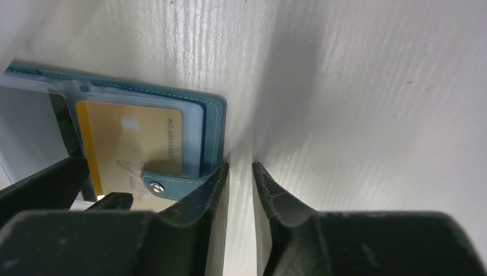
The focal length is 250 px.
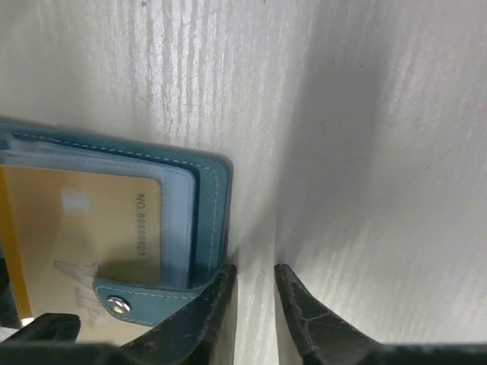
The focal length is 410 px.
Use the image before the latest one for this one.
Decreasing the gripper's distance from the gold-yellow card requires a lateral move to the left.
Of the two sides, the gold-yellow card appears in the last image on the left.
